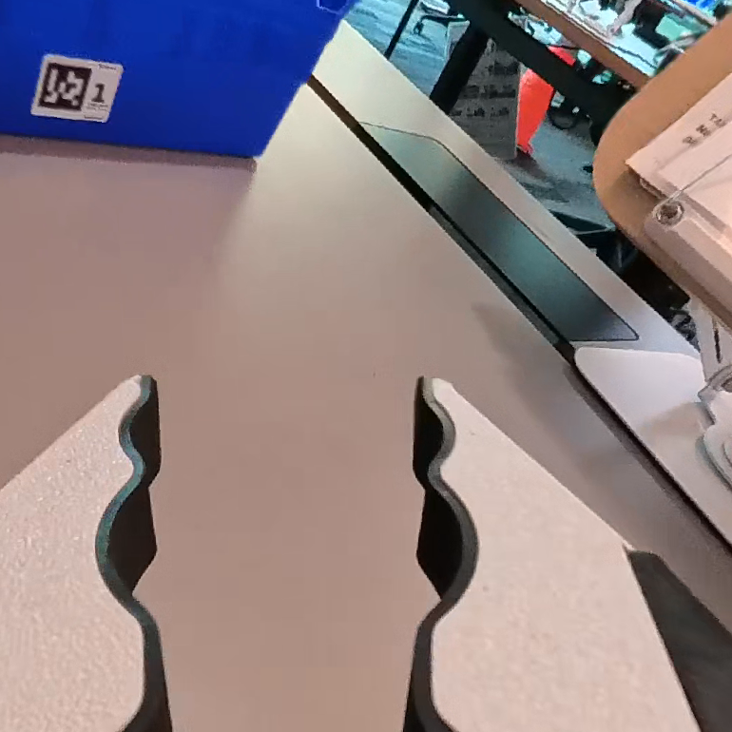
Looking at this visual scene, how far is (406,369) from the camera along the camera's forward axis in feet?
1.232

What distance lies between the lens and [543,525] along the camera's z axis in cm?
9.7

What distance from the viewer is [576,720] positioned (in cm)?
7.1

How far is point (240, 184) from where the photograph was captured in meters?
0.443

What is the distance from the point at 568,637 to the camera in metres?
0.079

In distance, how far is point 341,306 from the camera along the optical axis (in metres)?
0.393

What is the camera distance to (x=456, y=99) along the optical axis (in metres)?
2.655
